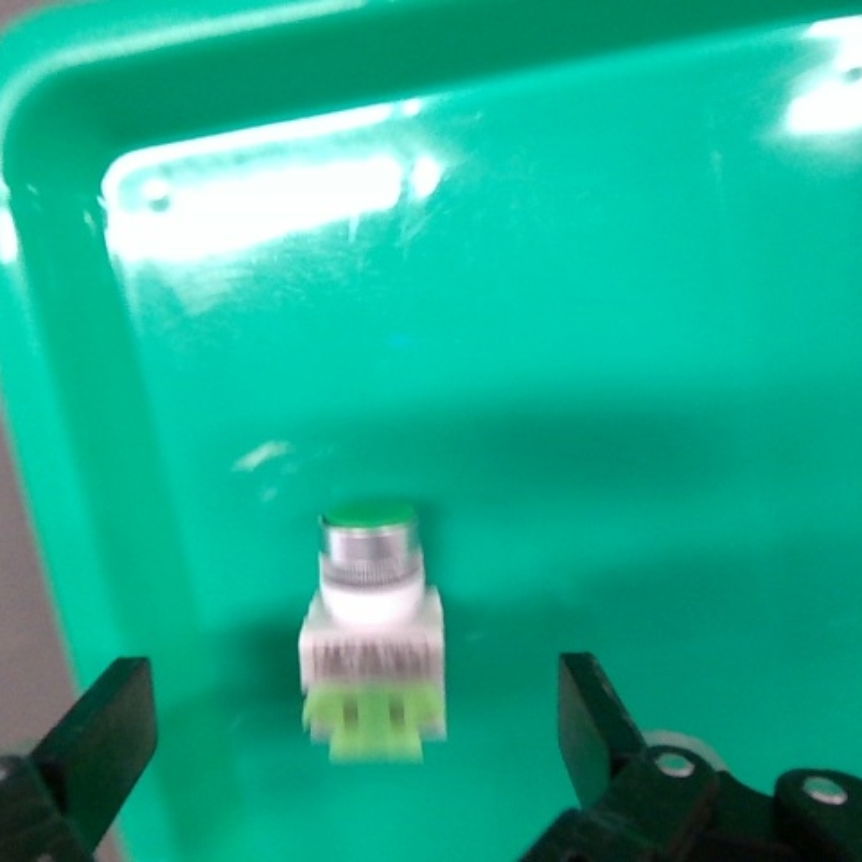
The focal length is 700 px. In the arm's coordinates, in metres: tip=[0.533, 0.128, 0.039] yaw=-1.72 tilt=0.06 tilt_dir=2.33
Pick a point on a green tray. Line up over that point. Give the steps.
Green tray: pixel (598, 279)
Spot straight below the gripper: (364, 670)
Gap right in the image: about 0.065 m
Gap up in the image: about 0.101 m
Image right, in the arm's axes = (cos(yaw), sin(yaw)) = (cos(-1.72), sin(-1.72)) = (-0.149, -0.989)
Image up, in the arm's axes = (-sin(yaw), cos(yaw)) = (0.989, -0.149)
Move = gap right * image right + gap up * image up = 0.065 * (-0.149, -0.989) + 0.101 * (0.989, -0.149) = (0.090, -0.079) m
New position = tip + move = (0.533, 0.128) + (0.090, -0.079) = (0.623, 0.049) m
Distance to move = sqrt(0.090^2 + (-0.079)^2) = 0.120 m
Lined up before the move (within 0.02 m)? 0.120 >= 0.02, so no
